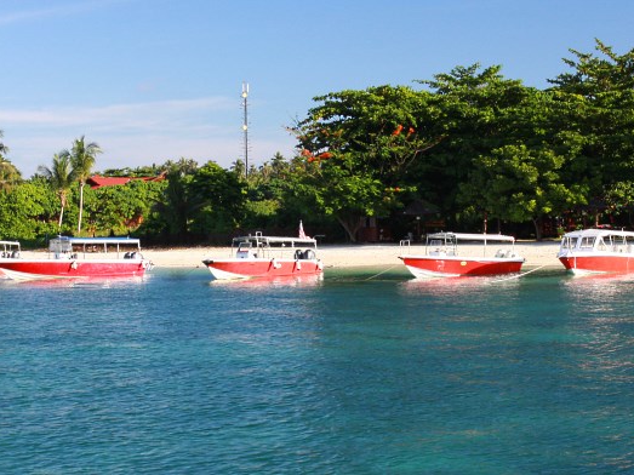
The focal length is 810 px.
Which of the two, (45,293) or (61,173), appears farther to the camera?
(61,173)

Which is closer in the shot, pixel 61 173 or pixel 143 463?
pixel 143 463

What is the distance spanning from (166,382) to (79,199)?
61.0m

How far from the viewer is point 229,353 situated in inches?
912

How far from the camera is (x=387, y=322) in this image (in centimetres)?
2905

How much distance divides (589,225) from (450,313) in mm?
35835

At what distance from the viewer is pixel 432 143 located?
67518 millimetres

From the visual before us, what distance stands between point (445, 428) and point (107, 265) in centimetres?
3879

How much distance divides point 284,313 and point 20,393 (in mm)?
14856

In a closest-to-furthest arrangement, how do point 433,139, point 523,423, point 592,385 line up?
point 523,423 < point 592,385 < point 433,139

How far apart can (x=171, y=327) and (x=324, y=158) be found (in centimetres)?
4021

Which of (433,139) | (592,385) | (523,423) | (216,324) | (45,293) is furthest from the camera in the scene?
(433,139)

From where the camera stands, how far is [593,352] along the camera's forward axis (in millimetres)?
22643

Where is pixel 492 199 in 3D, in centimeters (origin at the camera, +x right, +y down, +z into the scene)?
(1313, -285, 6082)

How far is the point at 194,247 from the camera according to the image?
71354mm

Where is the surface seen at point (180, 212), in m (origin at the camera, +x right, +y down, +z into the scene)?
(-12.29, -2.23, 72.65)

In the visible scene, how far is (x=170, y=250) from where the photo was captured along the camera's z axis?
229ft

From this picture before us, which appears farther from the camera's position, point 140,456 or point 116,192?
point 116,192

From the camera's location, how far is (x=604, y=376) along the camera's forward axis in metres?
19.5

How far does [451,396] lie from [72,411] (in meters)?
8.05

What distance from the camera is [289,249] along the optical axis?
6373cm

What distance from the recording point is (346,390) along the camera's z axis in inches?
728

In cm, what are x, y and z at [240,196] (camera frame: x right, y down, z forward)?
(-693, -368, 7353)
